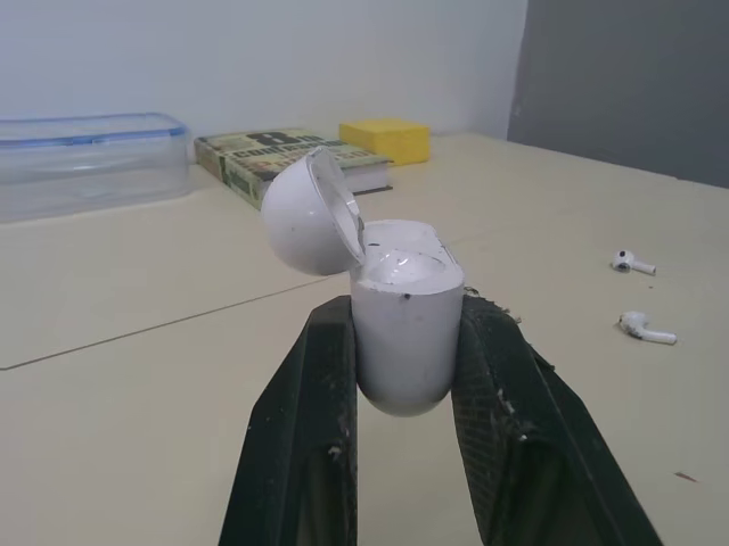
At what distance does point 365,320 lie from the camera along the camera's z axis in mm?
78

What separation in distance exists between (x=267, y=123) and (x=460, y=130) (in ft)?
1.209

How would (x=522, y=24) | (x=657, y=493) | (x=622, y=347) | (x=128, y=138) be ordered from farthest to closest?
(x=522, y=24), (x=128, y=138), (x=622, y=347), (x=657, y=493)

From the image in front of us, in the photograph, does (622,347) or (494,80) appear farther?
(494,80)

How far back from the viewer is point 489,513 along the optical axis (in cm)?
6.8

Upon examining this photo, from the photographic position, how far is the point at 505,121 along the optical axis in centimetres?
86.3

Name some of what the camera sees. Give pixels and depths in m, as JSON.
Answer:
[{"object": "earbud case", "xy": [406, 313], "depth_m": 0.074}]

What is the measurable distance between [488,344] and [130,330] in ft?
0.758

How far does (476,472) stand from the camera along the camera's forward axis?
0.071 metres

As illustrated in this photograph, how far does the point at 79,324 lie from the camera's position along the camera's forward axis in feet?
0.823

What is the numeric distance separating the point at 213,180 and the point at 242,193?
0.298ft

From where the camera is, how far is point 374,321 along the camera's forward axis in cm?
7.7

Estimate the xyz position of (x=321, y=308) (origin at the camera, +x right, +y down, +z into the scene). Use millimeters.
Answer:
(-8, 6, 84)

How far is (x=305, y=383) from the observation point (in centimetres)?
6.6

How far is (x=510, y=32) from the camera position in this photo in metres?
0.799

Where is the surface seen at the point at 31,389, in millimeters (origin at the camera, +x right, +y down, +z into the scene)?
(-151, 52, 201)

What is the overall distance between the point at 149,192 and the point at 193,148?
5.18 inches

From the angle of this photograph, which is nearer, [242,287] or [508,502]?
[508,502]
